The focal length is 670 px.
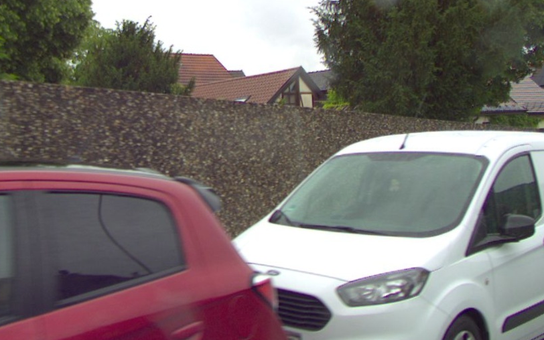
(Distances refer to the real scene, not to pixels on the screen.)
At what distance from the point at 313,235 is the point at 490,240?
3.63 ft

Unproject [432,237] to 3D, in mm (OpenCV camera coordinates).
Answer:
(940, 393, 4382)

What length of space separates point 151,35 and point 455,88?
17.5 metres

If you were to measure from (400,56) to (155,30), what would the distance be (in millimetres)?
17323

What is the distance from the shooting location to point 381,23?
1751 cm

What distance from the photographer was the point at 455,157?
5.17 metres

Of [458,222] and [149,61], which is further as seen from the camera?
[149,61]

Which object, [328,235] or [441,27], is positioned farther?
[441,27]

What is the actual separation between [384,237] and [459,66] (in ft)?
42.7

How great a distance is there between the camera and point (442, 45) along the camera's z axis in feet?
53.1

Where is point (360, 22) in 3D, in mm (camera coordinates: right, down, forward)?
(2063, -3478, 17049)

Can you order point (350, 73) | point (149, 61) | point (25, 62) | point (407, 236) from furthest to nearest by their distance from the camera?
point (149, 61), point (25, 62), point (350, 73), point (407, 236)

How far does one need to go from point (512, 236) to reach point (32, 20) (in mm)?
16527

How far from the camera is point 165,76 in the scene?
28.9m

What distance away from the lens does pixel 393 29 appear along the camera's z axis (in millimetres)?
15813

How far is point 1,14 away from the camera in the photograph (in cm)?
1702

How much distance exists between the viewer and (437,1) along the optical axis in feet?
52.7

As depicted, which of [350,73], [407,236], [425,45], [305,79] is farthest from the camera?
[305,79]

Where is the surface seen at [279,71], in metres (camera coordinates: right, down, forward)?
(0.31, -5.27, 37.65)

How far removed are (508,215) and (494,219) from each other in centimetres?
9

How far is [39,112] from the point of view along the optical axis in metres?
6.57

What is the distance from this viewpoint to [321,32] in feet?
56.5

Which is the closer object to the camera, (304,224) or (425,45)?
(304,224)
